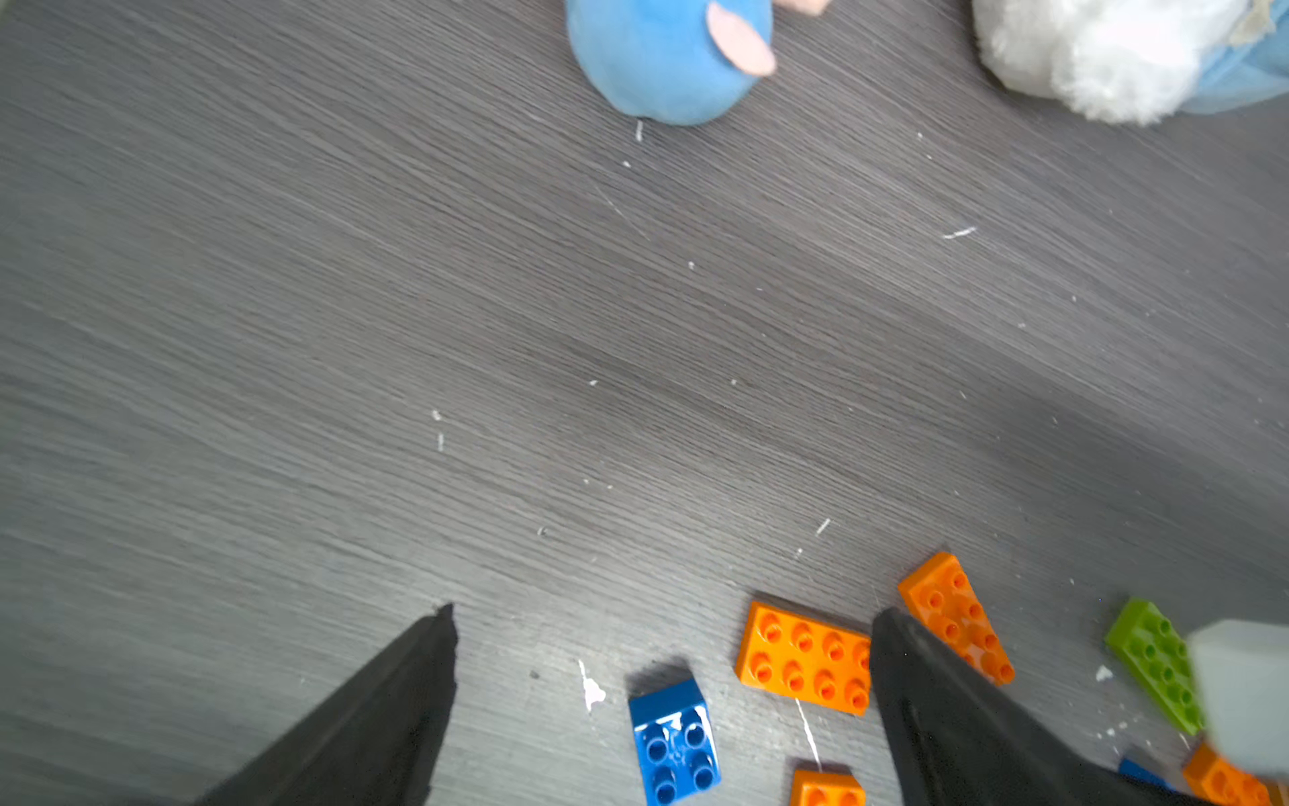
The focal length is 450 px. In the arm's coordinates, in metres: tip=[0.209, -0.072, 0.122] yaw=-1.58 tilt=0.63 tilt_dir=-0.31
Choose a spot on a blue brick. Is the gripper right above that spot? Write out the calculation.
Blue brick: pixel (673, 741)
Spot straight below the gripper: (602, 544)
Gap right in the image ≈ 0.027 m
Gap up in the image ≈ -0.070 m
Image right, in the arm's axes = (cos(yaw), sin(yaw)) = (cos(-1.58), sin(-1.58)) = (-0.009, -1.000)
Image up, in the arm's axes = (-sin(yaw), cos(yaw)) = (1.000, -0.009)
Move = gap right × image right + gap up × image up = 0.027 × (-0.009, -1.000) + (-0.070) × (1.000, -0.009) = (-0.070, -0.026) m
Target = tip + move = (0.209, -0.072) + (-0.070, -0.026) = (0.139, -0.098) m
Distance to move = √((-0.070)² + (-0.026)²) = 0.075 m
Lined up (within 0.02 m)? 0.075 ≥ 0.02, so no
